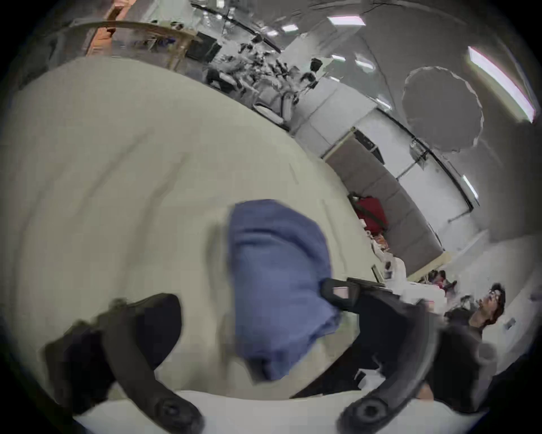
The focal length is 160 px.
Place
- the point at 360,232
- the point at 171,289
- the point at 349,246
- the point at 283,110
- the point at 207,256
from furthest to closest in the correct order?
the point at 283,110
the point at 360,232
the point at 349,246
the point at 207,256
the point at 171,289

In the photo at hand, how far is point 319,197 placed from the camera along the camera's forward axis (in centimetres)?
56.2

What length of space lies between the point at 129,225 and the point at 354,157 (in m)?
1.37

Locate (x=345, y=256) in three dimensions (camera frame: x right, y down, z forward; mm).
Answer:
(213, 111, 421)

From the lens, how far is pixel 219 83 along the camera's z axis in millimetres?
2457

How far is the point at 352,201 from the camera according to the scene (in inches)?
37.70

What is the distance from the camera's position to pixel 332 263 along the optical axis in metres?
0.34

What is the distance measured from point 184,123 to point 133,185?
0.760 feet

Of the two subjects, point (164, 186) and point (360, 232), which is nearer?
point (164, 186)

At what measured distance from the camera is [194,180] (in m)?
0.22

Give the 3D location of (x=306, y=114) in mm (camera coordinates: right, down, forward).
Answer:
(783, -2299, 3063)

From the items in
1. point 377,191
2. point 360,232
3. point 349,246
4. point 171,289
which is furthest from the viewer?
point 377,191

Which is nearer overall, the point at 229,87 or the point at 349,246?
the point at 349,246

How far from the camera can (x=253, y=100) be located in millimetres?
2616

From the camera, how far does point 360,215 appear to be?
0.88 m

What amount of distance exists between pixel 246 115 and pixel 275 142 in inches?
8.75

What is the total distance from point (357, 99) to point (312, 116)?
1042 mm

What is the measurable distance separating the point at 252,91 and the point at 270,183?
3108 mm

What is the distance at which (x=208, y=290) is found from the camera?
142 millimetres

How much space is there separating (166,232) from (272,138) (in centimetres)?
65.0

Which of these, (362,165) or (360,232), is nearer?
(360,232)

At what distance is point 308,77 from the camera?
66.92 inches

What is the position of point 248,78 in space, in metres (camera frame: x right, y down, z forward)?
(-0.652, -3.989, 3.431)
